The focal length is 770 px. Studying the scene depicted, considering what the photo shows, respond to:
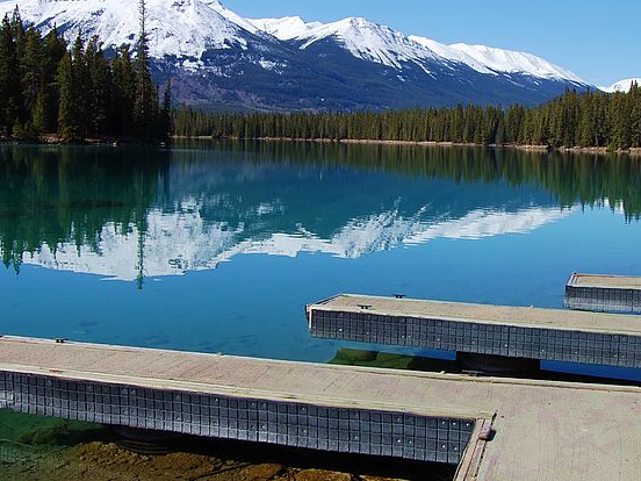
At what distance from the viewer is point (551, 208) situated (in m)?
41.2

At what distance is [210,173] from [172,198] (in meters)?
22.2

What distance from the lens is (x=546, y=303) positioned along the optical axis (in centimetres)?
1826

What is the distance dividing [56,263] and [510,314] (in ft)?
46.8

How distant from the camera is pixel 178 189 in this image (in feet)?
154

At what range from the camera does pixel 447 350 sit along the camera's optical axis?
13.4 meters

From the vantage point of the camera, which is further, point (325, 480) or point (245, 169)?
point (245, 169)

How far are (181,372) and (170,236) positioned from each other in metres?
18.3

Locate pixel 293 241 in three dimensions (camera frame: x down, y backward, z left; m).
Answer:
(0.02, -27.77, 0.97)

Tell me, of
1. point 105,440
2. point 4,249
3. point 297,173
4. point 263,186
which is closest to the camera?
point 105,440

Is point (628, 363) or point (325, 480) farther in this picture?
point (628, 363)

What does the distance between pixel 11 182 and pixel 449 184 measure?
1223 inches

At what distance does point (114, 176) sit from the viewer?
174ft

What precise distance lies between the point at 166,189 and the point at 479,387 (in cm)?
3902

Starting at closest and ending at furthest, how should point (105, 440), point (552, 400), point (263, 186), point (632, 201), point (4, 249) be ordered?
1. point (552, 400)
2. point (105, 440)
3. point (4, 249)
4. point (632, 201)
5. point (263, 186)

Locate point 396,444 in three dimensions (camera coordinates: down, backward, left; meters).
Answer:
(2.27, -8.53, -0.85)

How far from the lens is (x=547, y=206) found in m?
42.3

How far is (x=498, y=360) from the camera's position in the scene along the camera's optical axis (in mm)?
13069

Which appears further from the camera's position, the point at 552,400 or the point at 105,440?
the point at 105,440

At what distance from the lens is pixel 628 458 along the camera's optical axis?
706 centimetres

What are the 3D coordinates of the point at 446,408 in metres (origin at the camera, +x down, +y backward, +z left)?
(1.87, -8.52, -1.41)

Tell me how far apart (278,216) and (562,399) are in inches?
1060

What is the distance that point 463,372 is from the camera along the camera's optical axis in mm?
13373
